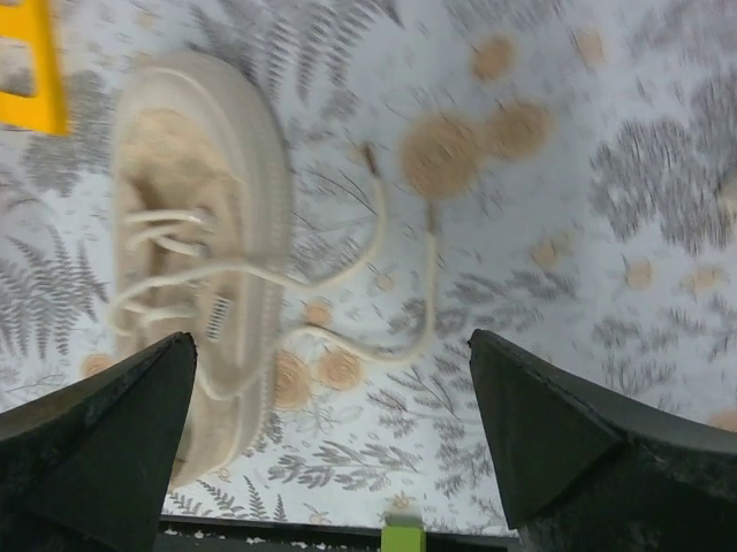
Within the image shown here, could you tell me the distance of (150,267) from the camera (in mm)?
256

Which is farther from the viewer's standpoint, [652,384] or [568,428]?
[652,384]

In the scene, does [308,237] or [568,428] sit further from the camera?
[308,237]

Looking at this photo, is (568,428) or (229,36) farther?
(229,36)

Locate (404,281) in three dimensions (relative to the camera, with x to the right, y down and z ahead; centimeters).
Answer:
(2.1, 0.3, 29.6)

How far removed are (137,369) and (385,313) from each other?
20.4 centimetres

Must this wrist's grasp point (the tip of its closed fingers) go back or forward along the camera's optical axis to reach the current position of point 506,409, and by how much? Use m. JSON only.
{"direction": "back", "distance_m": 0.028}

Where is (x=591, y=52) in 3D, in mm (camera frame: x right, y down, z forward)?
(109, -110, 252)

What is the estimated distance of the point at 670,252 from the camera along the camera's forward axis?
10.33 inches

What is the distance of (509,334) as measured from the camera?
28.9 cm

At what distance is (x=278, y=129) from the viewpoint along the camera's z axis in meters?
0.294

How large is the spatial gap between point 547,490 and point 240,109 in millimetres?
229

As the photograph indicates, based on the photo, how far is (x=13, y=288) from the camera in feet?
1.194

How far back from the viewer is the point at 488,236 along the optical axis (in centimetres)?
28.0

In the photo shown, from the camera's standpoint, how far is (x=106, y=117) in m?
0.317

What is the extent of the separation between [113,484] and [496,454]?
0.091 meters

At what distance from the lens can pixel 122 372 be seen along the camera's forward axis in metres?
0.104

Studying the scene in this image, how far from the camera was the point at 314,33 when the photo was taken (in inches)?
10.95

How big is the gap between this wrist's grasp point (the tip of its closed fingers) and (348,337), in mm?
163

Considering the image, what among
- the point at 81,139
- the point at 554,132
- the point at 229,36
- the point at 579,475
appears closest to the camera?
the point at 579,475

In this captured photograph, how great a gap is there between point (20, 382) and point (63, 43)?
0.263m

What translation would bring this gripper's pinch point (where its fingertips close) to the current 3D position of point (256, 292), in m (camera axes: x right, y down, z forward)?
(-0.053, -0.010, 0.133)

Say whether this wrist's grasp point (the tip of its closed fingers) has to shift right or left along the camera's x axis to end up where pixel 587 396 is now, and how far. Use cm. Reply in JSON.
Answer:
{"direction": "right", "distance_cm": 5.3}

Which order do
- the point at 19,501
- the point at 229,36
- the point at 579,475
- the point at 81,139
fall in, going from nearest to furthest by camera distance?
the point at 19,501 < the point at 579,475 < the point at 229,36 < the point at 81,139

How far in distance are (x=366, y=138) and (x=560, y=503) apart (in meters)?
0.228

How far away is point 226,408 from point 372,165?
0.163 metres

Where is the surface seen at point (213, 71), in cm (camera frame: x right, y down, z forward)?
(-8.1, -10.7, 25.5)
